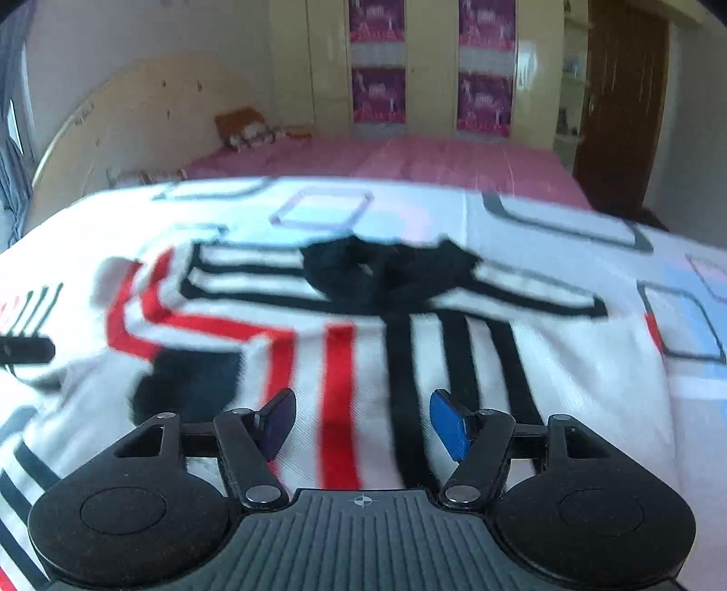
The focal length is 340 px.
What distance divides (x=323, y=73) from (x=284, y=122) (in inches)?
20.55

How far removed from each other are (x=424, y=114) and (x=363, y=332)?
244.7 cm

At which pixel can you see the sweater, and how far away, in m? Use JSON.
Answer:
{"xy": [363, 327], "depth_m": 0.228}

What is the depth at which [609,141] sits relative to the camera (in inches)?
84.52

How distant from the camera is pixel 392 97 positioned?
209.9cm

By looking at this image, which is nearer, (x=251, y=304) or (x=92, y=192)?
(x=251, y=304)

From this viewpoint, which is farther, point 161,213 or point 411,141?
point 411,141

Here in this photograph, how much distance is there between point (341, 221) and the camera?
378mm

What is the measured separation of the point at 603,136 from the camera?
7.037 feet

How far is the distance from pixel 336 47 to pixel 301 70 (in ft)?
1.090

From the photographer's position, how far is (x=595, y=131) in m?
2.146

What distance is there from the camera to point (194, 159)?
5.018 ft

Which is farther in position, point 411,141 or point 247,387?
point 411,141

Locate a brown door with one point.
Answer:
(623,100)

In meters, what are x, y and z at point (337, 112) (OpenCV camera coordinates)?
(-0.205, -1.546, 2.262)

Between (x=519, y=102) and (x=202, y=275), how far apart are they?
8.239ft

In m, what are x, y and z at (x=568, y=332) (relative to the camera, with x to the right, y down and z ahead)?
(0.154, 0.013, 0.223)

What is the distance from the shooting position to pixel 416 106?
6.913ft

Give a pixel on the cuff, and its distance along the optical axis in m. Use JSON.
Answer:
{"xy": [190, 386], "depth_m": 0.202}

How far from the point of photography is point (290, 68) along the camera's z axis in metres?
2.067
